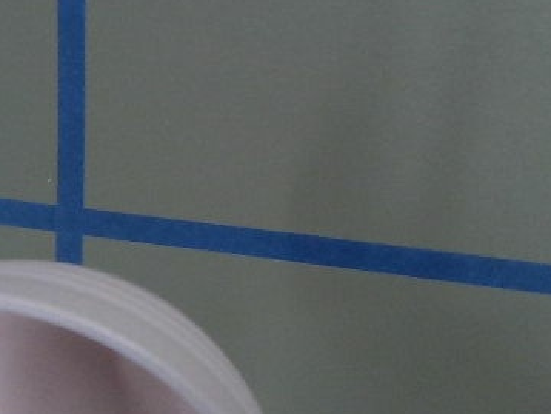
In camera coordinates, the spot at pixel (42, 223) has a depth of 22.9 cm.
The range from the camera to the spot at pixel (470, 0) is 20.5 cm.
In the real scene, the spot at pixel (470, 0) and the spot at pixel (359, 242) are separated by 7.8 cm, point to point.
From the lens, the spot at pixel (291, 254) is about 22.4 cm away.
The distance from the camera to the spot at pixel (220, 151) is 21.9 cm.
